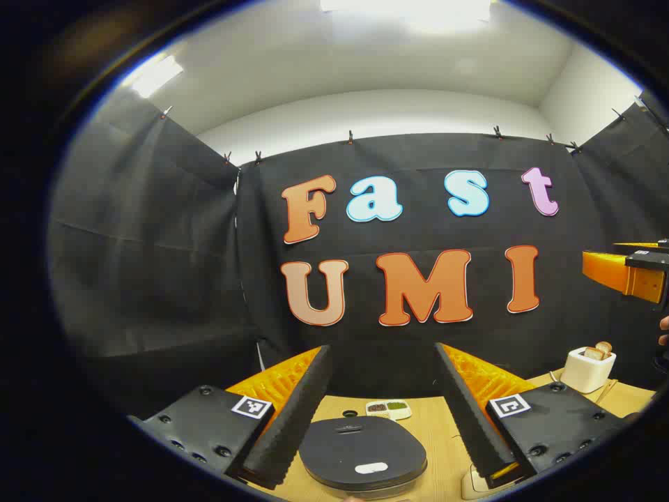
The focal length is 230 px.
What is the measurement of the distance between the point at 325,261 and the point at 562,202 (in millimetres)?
1031

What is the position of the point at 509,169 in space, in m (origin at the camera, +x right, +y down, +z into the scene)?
(0.712, -0.409, 0.662)

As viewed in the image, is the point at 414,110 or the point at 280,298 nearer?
the point at 280,298

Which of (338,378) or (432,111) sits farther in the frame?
(432,111)

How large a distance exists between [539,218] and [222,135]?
102.82 inches

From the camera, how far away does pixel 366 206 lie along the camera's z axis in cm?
90.9

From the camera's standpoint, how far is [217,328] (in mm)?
816

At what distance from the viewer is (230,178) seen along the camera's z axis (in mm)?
1161

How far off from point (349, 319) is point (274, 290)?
0.433 metres

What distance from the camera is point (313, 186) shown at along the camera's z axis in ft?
3.414

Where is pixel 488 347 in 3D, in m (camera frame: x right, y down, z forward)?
(0.523, 0.394, 0.572)

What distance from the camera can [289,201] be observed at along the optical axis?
42.72 inches

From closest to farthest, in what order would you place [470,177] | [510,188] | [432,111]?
[510,188], [470,177], [432,111]

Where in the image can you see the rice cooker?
(362, 454)

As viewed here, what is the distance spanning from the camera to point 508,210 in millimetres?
636

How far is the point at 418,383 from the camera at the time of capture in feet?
2.252

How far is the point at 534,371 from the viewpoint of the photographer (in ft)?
1.386

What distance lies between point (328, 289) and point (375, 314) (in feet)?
0.742
